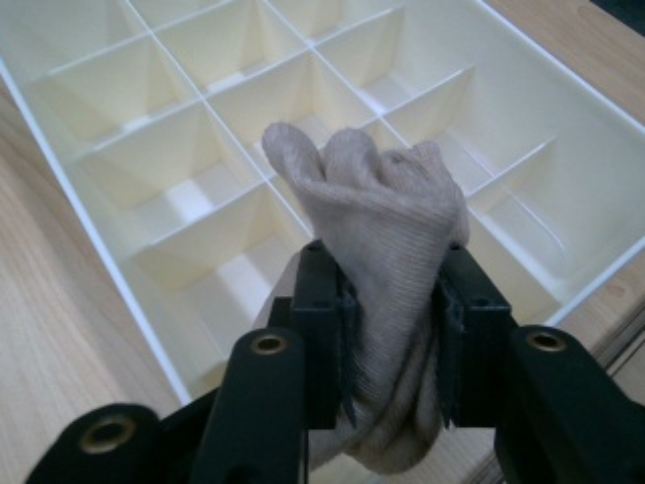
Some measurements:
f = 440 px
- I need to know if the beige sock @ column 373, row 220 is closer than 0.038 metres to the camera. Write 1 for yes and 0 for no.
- 0
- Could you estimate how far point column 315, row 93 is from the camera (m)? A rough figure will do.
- 0.25 metres.
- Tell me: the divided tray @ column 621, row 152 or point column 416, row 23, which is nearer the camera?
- The divided tray @ column 621, row 152.
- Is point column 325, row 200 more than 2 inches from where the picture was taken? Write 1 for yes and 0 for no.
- 1
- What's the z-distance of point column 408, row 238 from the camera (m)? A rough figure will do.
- 0.08 metres.
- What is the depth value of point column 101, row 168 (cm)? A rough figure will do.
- 21 centimetres.
